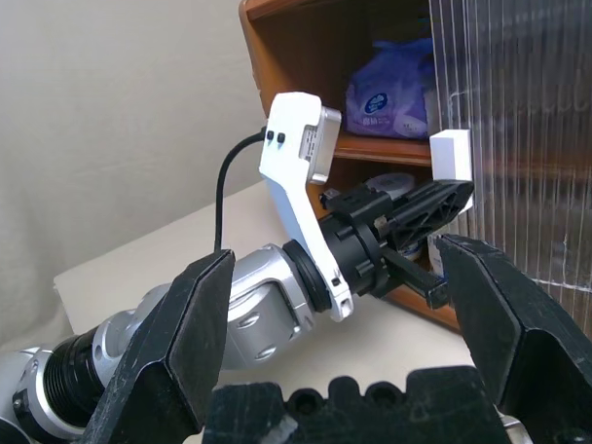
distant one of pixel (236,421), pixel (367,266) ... pixel (367,266)
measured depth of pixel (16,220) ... 0.678 m
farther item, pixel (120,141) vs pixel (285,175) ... pixel (120,141)
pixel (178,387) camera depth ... 0.070 m
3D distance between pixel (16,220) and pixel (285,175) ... 0.685 m
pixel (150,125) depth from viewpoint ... 0.783 m
